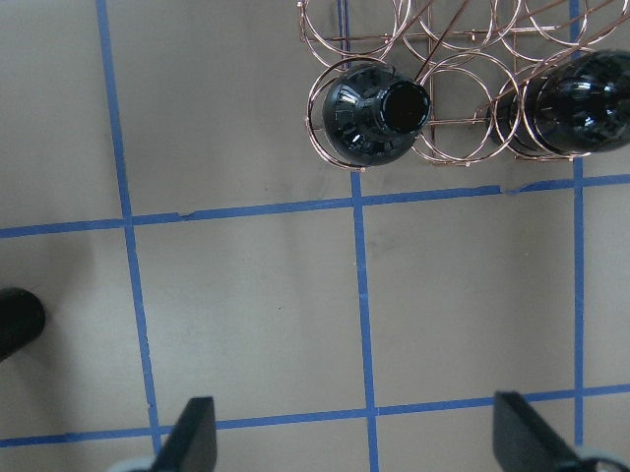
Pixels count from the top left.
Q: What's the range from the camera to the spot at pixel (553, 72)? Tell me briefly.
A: 34.8 centimetres from the camera.
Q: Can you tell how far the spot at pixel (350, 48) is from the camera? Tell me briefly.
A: Estimated at 46.6 centimetres.
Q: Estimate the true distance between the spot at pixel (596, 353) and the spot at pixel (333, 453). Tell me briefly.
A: Roughly 31.8 centimetres.
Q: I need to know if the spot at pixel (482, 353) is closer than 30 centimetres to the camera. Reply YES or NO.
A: NO
